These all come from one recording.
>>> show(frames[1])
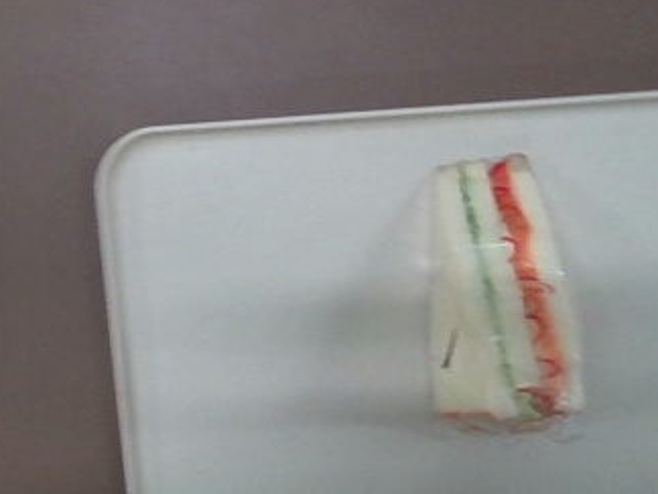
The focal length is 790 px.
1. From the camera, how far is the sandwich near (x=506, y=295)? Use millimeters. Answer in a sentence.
Looking through the camera, the sandwich near (x=506, y=295) is about 383 millimetres away.
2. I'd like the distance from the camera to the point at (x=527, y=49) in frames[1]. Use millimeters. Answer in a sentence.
The distance between the lens and the point at (x=527, y=49) in frames[1] is 424 millimetres.
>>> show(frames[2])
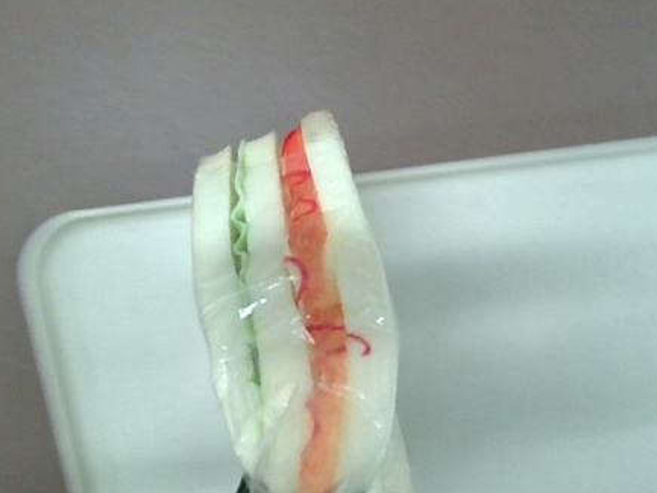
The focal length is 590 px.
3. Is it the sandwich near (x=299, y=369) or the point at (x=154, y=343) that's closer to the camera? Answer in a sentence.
In the depth comparison of the sandwich near (x=299, y=369) and the point at (x=154, y=343), the closer one is the sandwich near (x=299, y=369).
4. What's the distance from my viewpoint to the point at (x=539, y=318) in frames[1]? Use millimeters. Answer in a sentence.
The point at (x=539, y=318) in frames[1] has a depth from the camera of 375 millimetres.
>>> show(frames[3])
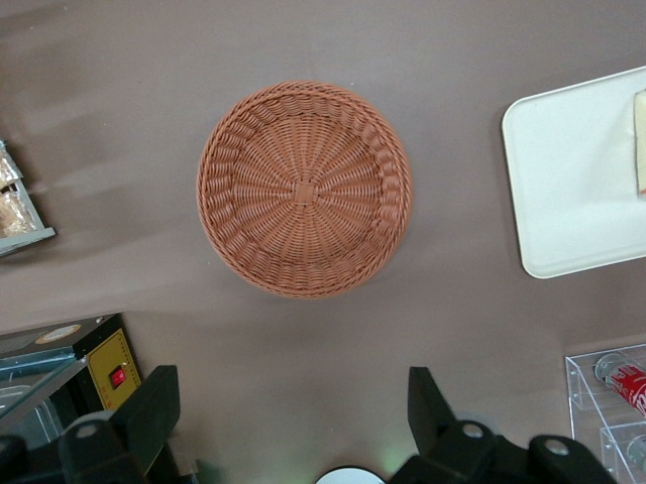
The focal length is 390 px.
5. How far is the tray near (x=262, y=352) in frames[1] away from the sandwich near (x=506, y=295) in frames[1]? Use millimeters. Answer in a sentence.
The Euclidean distance from the tray near (x=262, y=352) in frames[1] to the sandwich near (x=506, y=295) in frames[1] measures 139 millimetres.
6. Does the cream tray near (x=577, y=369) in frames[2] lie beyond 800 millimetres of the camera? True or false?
False
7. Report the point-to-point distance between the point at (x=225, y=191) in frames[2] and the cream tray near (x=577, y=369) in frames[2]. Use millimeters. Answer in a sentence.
Measured in 3D, the distance from the point at (x=225, y=191) in frames[2] to the cream tray near (x=577, y=369) in frames[2] is 238 millimetres.
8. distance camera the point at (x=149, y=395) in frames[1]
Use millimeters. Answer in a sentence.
The point at (x=149, y=395) in frames[1] is at a depth of 443 millimetres.
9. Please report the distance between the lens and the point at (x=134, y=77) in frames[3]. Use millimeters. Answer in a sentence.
The camera is separated from the point at (x=134, y=77) in frames[3] by 558 millimetres.
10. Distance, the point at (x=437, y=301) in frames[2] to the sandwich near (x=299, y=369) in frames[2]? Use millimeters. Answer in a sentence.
The real-world distance between the point at (x=437, y=301) in frames[2] and the sandwich near (x=299, y=369) in frames[2] is approximately 183 millimetres.
